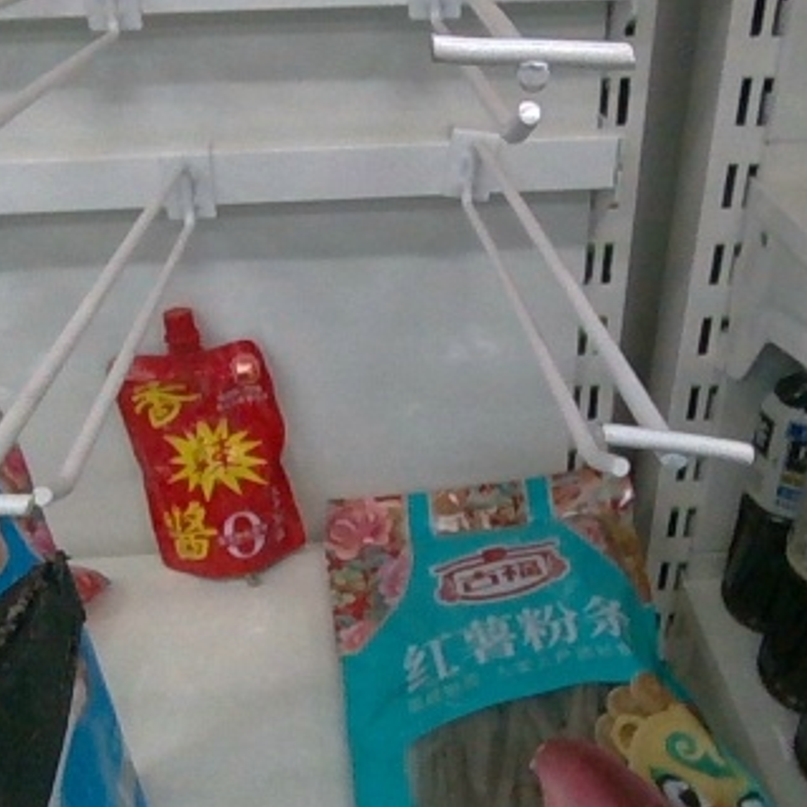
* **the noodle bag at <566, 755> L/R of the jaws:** Right.
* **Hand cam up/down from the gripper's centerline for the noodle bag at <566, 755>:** Down.
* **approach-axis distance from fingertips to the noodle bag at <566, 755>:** 23.9 cm.
